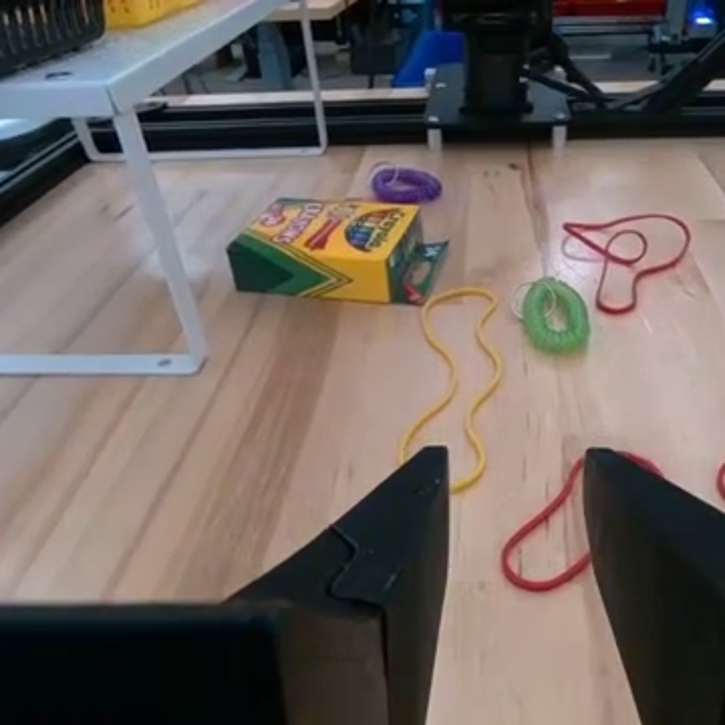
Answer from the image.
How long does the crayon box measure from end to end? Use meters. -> 0.118 m
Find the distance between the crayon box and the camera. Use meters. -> 0.364 m
